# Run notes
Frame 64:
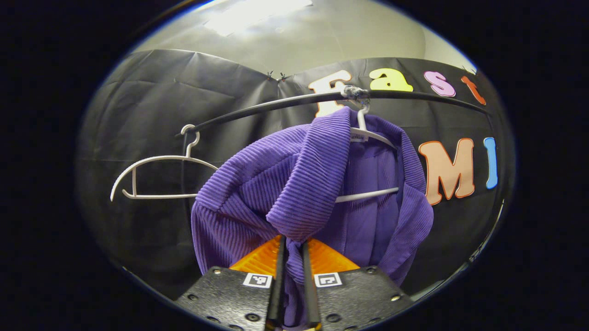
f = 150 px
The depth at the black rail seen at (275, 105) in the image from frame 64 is 21.8 centimeters.
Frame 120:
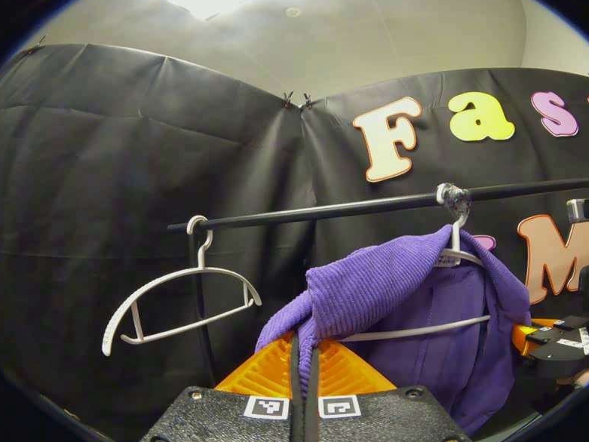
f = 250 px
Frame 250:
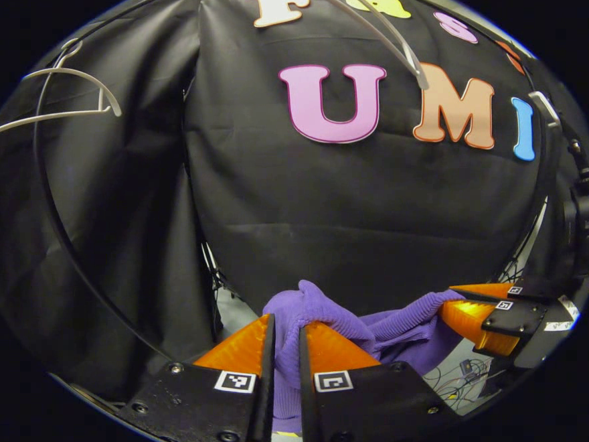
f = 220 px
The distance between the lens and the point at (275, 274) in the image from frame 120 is 71.7 centimeters.
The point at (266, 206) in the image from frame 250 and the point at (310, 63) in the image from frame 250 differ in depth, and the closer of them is the point at (310, 63) in the image from frame 250.
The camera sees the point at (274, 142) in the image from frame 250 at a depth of 56.8 centimeters.
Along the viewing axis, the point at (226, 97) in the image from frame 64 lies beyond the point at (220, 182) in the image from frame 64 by 47.0 centimeters.
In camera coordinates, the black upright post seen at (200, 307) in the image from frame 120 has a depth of 33.2 centimeters.
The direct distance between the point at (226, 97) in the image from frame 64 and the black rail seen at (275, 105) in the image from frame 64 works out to 54.9 centimeters.
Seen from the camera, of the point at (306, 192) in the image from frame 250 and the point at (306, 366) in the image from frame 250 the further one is the point at (306, 192) in the image from frame 250.
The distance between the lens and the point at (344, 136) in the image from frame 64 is 13.5 centimeters.
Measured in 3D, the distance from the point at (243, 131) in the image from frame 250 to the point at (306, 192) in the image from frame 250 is 28.0 centimeters.
